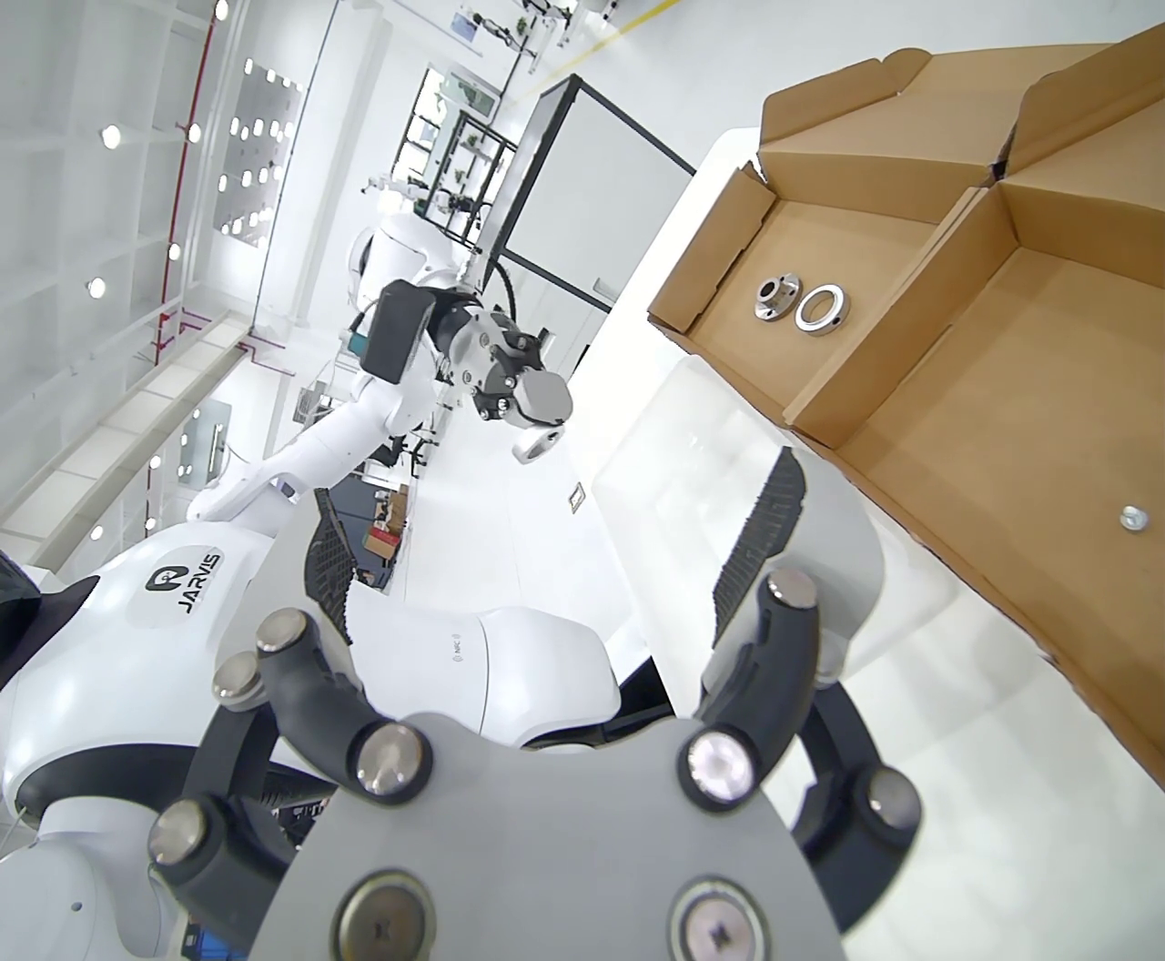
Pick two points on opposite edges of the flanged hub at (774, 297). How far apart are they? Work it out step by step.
True span: about 5.8 cm
Edge pixels: (760, 318), (791, 274)
Span in the image = sqrt((791 - 760)^2 + (318 - 274)^2) = 54 px
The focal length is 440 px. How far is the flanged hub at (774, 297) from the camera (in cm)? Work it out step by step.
Distance from the camera = focal length * true span / span in the image = 440 * 5.8 / 54 = 47.3 cm
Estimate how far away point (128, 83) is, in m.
3.45
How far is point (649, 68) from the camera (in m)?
3.01
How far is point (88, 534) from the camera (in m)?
4.05
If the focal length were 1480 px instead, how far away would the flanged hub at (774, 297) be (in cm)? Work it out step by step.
Distance from the camera = focal length * true span / span in the image = 1480 * 5.8 / 54 = 159.0 cm
